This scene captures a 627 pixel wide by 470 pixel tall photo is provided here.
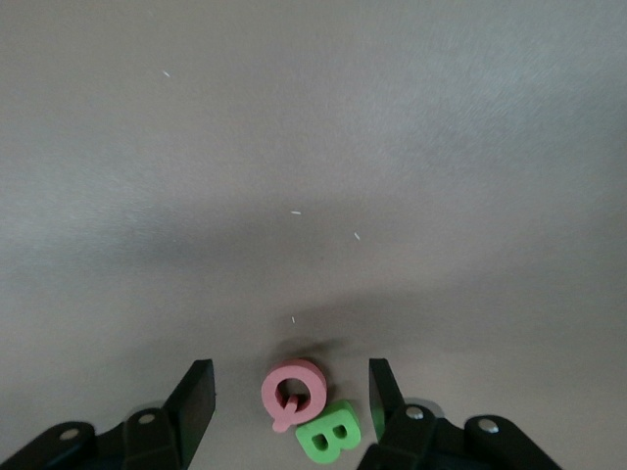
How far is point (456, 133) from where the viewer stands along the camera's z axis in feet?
0.57

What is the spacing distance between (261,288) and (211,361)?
4.4 centimetres

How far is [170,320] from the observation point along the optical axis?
0.19 metres

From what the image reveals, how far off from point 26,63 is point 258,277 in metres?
0.15

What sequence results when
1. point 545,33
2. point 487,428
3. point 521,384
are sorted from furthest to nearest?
point 521,384 > point 545,33 > point 487,428

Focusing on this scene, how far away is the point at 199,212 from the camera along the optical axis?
7.29 inches

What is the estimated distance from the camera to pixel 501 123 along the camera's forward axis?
0.564ft

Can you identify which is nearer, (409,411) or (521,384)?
(409,411)

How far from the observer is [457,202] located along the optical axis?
17.8 cm

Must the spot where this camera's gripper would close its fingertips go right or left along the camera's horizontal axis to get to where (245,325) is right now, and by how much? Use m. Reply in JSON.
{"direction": "left", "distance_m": 0.025}

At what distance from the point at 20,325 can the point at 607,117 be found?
30.8 centimetres

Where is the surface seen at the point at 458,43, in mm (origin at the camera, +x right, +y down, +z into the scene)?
(64, -86, 168)

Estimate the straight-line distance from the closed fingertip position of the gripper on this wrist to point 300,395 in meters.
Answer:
0.04

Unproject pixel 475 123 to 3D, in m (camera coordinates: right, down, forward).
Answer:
(0.073, -0.052, 0.172)

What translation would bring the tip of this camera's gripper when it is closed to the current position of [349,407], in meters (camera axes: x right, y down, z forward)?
(0.028, 0.028, 0.029)

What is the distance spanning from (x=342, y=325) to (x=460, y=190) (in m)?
0.09

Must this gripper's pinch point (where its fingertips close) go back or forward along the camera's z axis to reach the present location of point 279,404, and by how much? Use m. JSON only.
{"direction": "forward", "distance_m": 0.028}

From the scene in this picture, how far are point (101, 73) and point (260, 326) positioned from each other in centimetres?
14.3

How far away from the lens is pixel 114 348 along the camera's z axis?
0.20m

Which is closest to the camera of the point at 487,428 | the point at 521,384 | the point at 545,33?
the point at 487,428

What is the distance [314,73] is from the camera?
173 millimetres

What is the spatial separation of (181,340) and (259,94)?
12.9cm

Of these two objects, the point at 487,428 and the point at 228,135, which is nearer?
the point at 487,428

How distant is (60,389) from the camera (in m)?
0.20

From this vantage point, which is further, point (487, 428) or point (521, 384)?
point (521, 384)

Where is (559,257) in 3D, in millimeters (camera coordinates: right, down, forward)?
(117, 10, 180)

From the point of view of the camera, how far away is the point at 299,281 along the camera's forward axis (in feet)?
0.62
